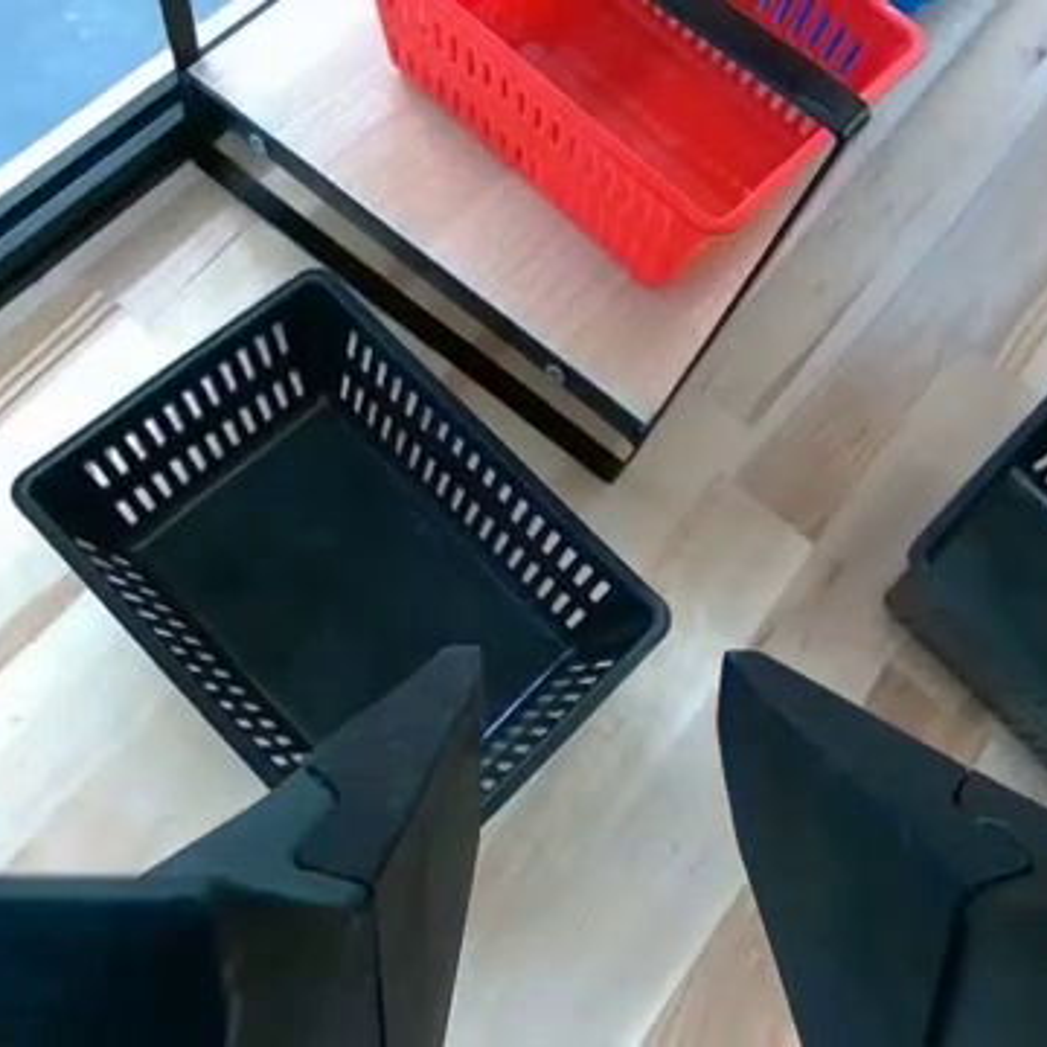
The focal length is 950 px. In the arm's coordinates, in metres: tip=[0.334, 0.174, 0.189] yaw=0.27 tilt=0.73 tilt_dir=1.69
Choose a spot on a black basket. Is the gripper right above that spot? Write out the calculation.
Black basket: at (335, 554)
Going straight down, the gripper lands at: (478, 823)
Error right in the picture ~ -0.051 m
Error up in the picture ~ 0.087 m
Picture right, in the arm's axes = (cos(yaw), sin(yaw)) = (cos(0.27), sin(0.27)) = (0.964, 0.267)
Picture up, in the arm's axes = (-sin(yaw), cos(yaw)) = (-0.267, 0.964)
Move = error right * picture right + error up * picture up = -0.051 * (0.964, 0.267) + 0.087 * (-0.267, 0.964) = (-0.072, 0.070) m
Goal = tip + move = (0.334, 0.174) + (-0.072, 0.070) = (0.262, 0.244) m
Length of the move = sqrt((-0.072)**2 + 0.070**2) = 0.100 m
Lined up (within 0.02 m)? 0.100 >= 0.02, so no
